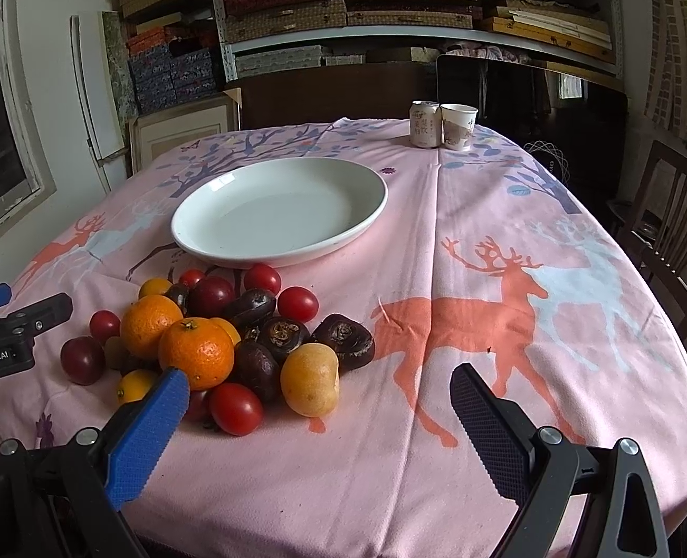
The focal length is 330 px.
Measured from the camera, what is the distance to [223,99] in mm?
1243

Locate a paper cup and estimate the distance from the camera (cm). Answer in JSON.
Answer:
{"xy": [458, 127], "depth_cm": 54.0}

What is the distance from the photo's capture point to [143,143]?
1330 millimetres

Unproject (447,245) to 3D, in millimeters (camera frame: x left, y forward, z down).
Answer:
(-108, 324, -34)

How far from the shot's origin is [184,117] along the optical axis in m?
1.277

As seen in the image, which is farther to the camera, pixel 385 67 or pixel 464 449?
pixel 385 67

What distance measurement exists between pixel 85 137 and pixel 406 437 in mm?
1745

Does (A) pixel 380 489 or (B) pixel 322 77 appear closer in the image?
(A) pixel 380 489

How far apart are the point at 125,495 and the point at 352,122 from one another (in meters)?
0.867

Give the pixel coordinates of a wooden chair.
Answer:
(678, 239)

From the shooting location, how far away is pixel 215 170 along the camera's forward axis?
572mm

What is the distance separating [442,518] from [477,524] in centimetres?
1.9

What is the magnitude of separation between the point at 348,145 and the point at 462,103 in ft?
2.646

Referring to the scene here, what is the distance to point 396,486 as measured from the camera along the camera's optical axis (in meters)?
0.142

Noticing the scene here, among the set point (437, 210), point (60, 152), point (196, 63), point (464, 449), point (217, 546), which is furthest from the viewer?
point (196, 63)

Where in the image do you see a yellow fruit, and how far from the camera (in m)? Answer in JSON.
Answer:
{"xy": [310, 380], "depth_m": 0.169}

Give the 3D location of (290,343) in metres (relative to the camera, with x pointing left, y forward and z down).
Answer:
(0.036, 0.215, 0.043)

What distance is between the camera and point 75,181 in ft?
3.540

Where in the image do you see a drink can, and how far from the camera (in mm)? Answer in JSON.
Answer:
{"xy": [423, 124], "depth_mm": 564}

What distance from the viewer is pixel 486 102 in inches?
42.67

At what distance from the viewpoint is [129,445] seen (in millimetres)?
61
